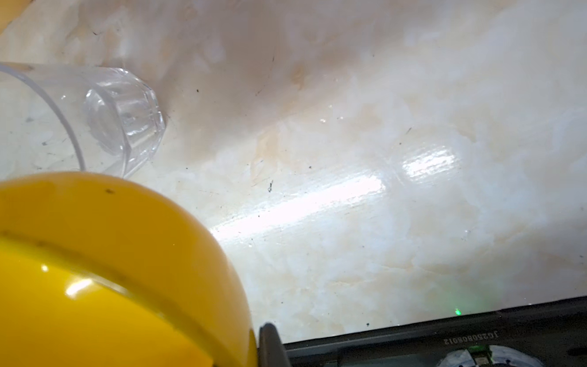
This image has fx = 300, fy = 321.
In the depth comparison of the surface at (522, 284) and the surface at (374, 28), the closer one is the surface at (374, 28).
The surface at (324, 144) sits 19.9 centimeters from the camera.
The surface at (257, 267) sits 24.2 centimeters from the camera.
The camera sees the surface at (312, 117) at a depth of 19.3 centimeters.
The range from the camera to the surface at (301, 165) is 20.6 centimeters.
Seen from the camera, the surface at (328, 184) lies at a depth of 20.9 centimeters.
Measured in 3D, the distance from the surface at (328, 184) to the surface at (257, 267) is 8.9 centimeters.
